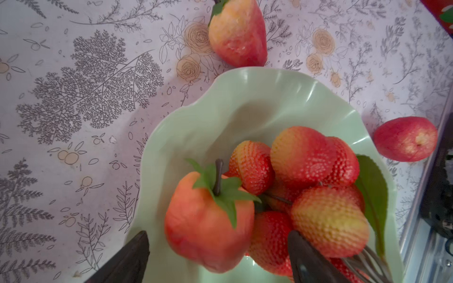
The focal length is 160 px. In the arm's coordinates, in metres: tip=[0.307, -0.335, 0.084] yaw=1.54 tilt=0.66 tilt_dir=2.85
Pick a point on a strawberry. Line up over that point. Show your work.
Strawberry: at (270, 240)
Spot straight below the gripper: (219, 238)
Error right in the image ≈ 0.033 m
Error up in the image ≈ -0.005 m
Image right, in the arm's axes = (cos(yaw), sin(yaw)) = (cos(1.54), sin(1.54)) = (0.031, 1.000)
Image up, in the arm's axes = (-sin(yaw), cos(yaw)) = (-1.000, 0.031)
Move = error right × image right + error up × image up = 0.033 × (0.031, 1.000) + (-0.005) × (-1.000, 0.031) = (0.006, 0.033) m
New position = tip + move = (0.307, -0.335) + (0.006, 0.033) = (0.313, -0.302) m
Length of the move = √(0.006² + 0.033²) = 0.034 m
Lined up before the move (within 0.02 m)? 0.034 ≥ 0.02, so no
